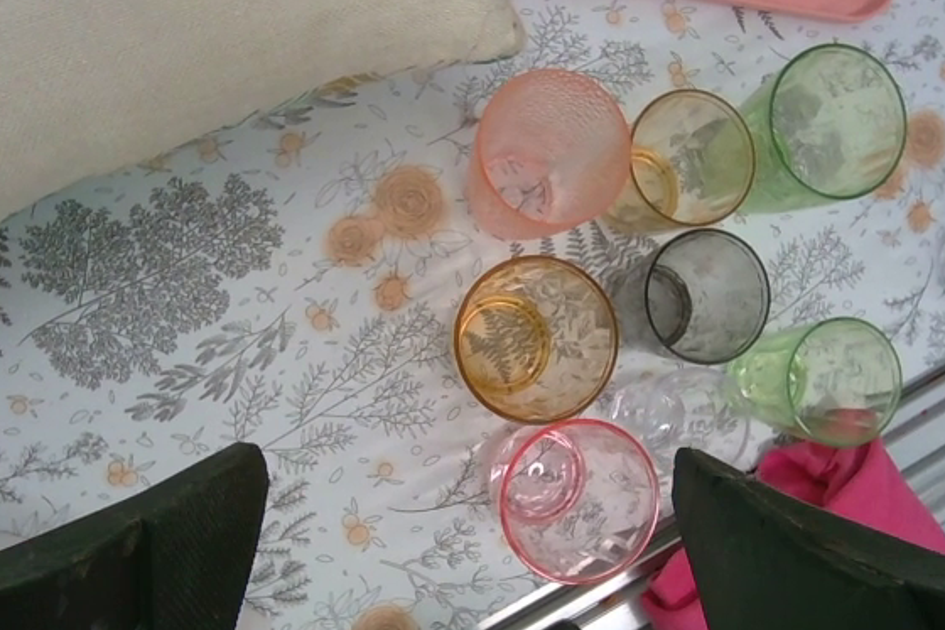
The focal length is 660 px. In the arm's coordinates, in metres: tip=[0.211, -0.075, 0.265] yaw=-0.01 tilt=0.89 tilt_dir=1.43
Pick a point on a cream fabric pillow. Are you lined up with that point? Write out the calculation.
Cream fabric pillow: at (68, 75)
Spot straight below the gripper: (404, 409)
Offset right in the picture ≈ -0.143 m
Offset up in the picture ≈ 0.142 m
Picture right, in the arm's axes = (cos(yaw), sin(yaw)) = (cos(-0.01), sin(-0.01)) = (1.000, -0.010)
Picture up, in the arm's axes = (-sin(yaw), cos(yaw)) = (0.010, 1.000)
Move = offset right × picture right + offset up × picture up = -0.143 × (1.000, -0.010) + 0.142 × (0.010, 1.000) = (-0.142, 0.143) m
New position = tip + move = (0.211, -0.075) + (-0.142, 0.143) = (0.069, 0.068) m
Distance to move = √((-0.142)² + 0.143²) = 0.202 m
Lined up (within 0.02 m)? 0.202 ≥ 0.02, so no
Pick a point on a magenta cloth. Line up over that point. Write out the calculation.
Magenta cloth: at (856, 483)
Spot straight below the gripper: (404, 409)
Offset right in the picture ≈ 0.271 m
Offset up in the picture ≈ -0.044 m
Picture right, in the arm's axes = (cos(yaw), sin(yaw)) = (cos(-0.01), sin(-0.01)) = (1.000, -0.010)
Picture up, in the arm's axes = (-sin(yaw), cos(yaw)) = (0.010, 1.000)
Move = offset right × picture right + offset up × picture up = 0.271 × (1.000, -0.010) + (-0.044) × (0.010, 1.000) = (0.271, -0.047) m
New position = tip + move = (0.211, -0.075) + (0.271, -0.047) = (0.482, -0.122) m
Distance to move = √(0.271² + (-0.047)²) = 0.275 m
Lined up before moving (within 0.02 m)? 0.275 ≥ 0.02, so no
